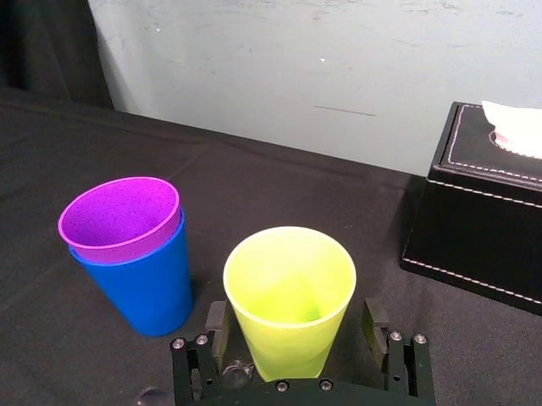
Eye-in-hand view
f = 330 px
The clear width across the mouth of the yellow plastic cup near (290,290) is 5.9 centimeters.
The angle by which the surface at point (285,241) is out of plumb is 12 degrees.
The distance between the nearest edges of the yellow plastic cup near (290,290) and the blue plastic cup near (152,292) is 3.5 centimeters.
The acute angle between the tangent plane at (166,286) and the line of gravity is 6 degrees.
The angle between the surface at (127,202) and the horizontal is 82 degrees.
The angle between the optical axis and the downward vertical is 53 degrees.
